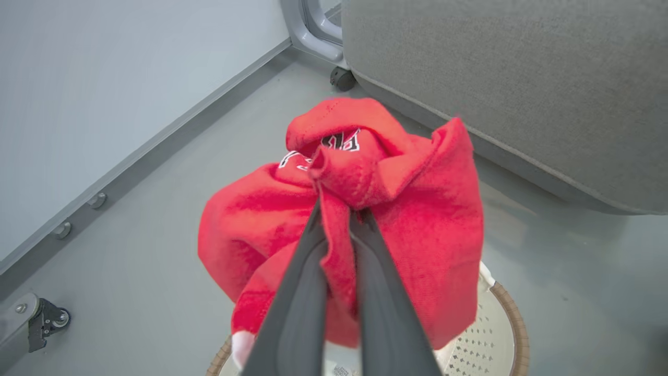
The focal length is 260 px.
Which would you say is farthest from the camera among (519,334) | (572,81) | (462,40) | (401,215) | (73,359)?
(73,359)

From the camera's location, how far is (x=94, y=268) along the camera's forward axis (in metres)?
0.458

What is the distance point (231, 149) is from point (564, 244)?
62.7 centimetres

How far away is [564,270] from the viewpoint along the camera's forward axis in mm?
358

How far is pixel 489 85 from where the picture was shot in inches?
12.42

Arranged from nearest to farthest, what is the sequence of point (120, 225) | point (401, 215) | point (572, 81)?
point (401, 215), point (572, 81), point (120, 225)

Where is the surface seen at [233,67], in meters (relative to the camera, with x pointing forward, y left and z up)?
(0.559, 0.222, 0.251)

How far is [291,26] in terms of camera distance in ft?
1.962

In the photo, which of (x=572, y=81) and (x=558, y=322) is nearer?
(x=572, y=81)

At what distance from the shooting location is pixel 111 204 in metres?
0.526

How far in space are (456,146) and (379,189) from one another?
44 millimetres

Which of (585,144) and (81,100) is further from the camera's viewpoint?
(81,100)

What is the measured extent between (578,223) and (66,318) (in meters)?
0.857

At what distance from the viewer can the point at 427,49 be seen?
0.342 meters

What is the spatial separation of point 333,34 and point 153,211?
0.559m

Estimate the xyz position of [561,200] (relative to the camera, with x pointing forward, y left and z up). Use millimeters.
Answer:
(409, -373, -33)

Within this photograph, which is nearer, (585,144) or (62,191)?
(585,144)

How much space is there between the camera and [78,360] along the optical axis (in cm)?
38.1

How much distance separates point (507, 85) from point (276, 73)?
0.545 m

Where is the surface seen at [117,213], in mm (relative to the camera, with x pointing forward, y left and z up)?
(513, 447, -67)

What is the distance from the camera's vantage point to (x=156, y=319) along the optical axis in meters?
0.403

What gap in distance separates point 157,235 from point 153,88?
0.274m

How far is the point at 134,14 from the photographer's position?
14.96 inches
